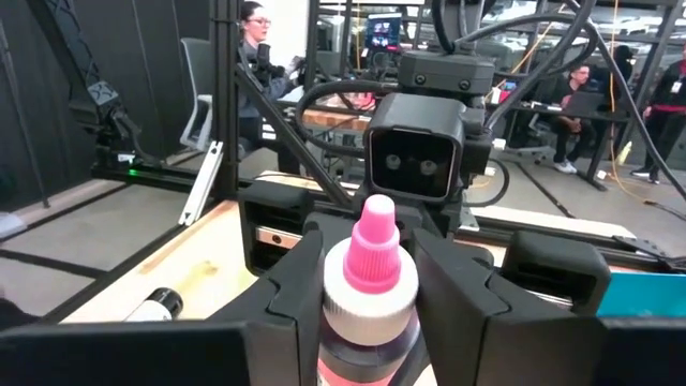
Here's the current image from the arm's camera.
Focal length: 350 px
camera frame is x right, y down, z forward. where is the pink nozzle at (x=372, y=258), in centimetres?
[0.7, 1.7, 8.4]
Using the camera axes x right, y down, z forward, what are the x, y, z coordinates of the white label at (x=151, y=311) in centimetres?
[-17.3, 11.1, 31.5]
